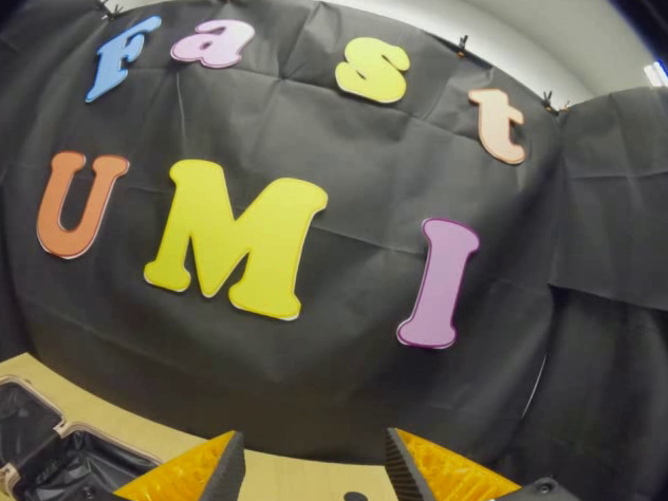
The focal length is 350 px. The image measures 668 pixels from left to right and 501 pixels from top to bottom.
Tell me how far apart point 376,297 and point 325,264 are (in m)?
0.139

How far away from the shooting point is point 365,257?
766 millimetres

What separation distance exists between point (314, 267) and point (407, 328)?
262 mm

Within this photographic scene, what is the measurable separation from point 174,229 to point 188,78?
463mm

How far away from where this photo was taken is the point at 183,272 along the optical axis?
0.718 metres

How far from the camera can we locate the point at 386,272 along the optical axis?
2.506 ft

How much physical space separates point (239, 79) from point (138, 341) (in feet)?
2.519

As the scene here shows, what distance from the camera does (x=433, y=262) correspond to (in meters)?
0.774

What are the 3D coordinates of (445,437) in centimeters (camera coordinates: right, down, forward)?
(32.4, 56.3, 79.2)

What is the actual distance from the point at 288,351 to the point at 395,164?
21.37 inches

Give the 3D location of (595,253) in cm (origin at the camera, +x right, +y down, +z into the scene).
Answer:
(76.3, -3.7, 80.5)

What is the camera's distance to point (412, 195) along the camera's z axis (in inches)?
31.07

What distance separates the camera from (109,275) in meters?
0.703

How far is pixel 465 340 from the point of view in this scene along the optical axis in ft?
2.642

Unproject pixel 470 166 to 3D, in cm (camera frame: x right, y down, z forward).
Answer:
(34.6, -25.4, 81.8)

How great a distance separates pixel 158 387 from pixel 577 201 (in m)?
1.348

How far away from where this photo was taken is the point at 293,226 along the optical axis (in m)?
0.747

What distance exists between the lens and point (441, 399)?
79.3 centimetres
